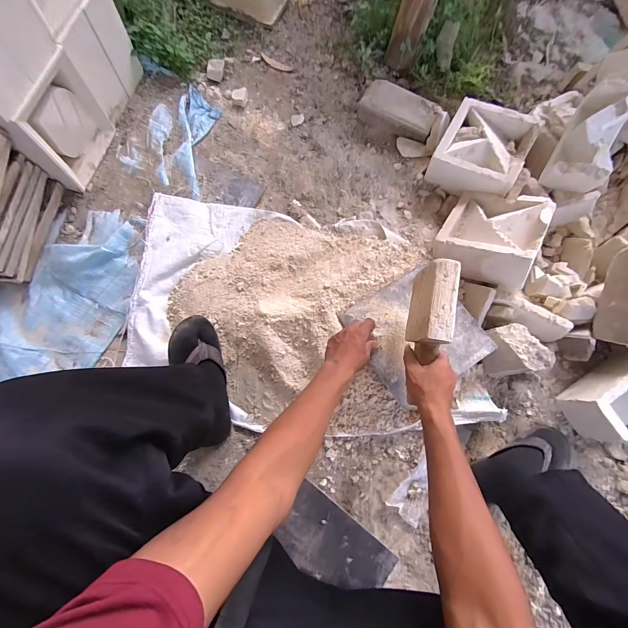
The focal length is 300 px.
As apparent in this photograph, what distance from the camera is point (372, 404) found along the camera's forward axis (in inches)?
25.24

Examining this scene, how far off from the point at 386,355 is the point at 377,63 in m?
0.904

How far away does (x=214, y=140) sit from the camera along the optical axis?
0.863 metres

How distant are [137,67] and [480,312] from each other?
112.3 centimetres

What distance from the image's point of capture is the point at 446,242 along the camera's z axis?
70.9cm

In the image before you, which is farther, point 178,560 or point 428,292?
point 428,292

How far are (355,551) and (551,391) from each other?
1.915 ft

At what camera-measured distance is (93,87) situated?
2.407ft

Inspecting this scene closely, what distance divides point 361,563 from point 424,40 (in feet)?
4.087

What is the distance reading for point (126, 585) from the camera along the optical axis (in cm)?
18.9

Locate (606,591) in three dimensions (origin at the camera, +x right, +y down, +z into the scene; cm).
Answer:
(31.0, 29.5, 31.7)

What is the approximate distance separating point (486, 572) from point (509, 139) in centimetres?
93.2

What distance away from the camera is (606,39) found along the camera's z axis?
40.37 inches

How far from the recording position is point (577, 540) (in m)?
0.378

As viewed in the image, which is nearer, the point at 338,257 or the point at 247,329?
the point at 247,329

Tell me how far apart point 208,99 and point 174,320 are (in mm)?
669

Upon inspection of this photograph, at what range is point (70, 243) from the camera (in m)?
0.710

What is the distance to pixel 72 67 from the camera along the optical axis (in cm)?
67.3

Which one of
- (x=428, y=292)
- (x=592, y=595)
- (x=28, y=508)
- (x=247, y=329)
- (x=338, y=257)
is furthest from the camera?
(x=338, y=257)

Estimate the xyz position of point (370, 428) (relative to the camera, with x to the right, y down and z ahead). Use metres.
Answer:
(0.122, 0.248, 0.645)

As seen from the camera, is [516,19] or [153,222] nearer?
[153,222]

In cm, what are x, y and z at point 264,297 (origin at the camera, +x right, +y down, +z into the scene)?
(-11.2, -3.6, 67.5)

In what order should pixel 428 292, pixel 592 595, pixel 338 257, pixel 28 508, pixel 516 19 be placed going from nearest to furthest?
pixel 28 508
pixel 592 595
pixel 428 292
pixel 338 257
pixel 516 19
